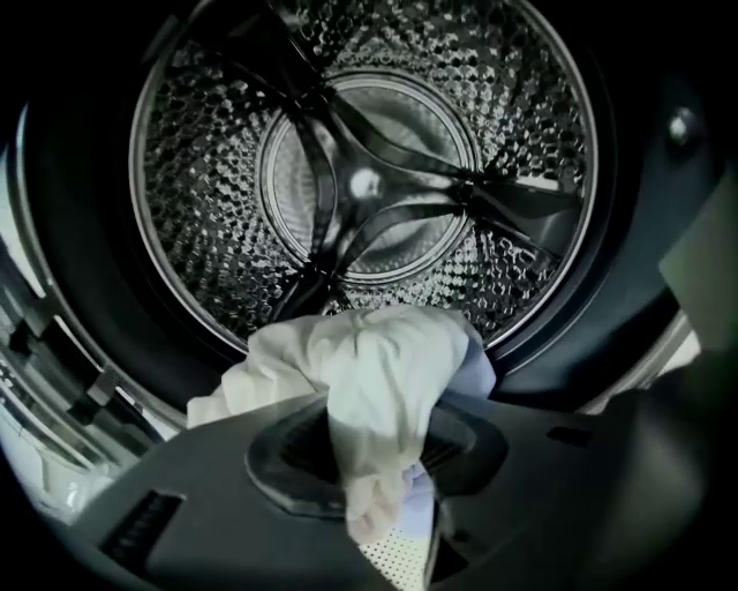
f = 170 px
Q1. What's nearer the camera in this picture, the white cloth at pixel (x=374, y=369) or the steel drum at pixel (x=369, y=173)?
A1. The white cloth

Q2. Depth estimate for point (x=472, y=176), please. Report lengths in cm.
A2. 32.2cm

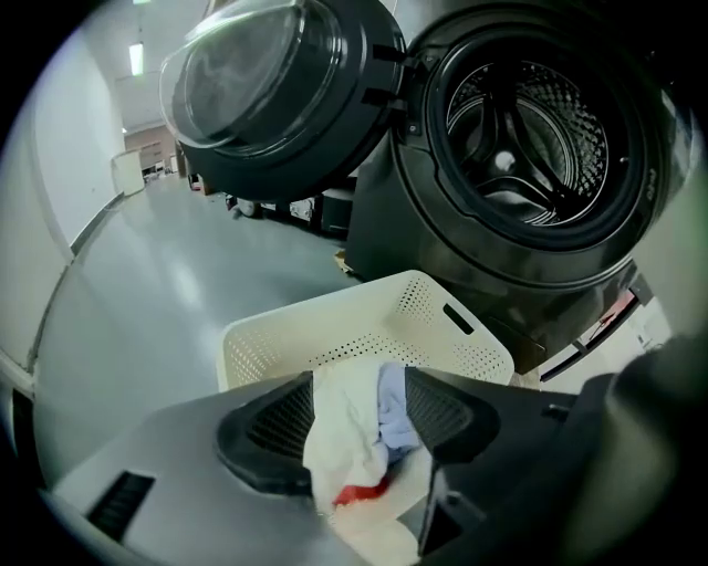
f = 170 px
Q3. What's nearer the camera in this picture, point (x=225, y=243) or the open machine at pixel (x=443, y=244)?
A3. The open machine at pixel (x=443, y=244)

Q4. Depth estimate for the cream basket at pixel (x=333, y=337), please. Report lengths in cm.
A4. 29.6cm

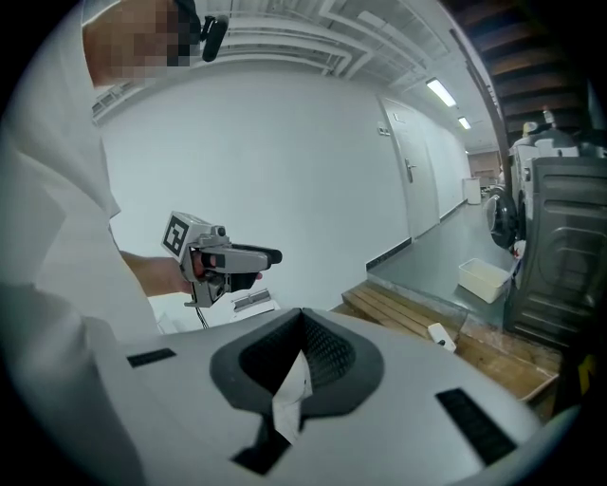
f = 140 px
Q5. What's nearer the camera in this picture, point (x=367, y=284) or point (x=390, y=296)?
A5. Point (x=390, y=296)

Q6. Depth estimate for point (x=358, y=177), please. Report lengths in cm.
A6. 129.8cm

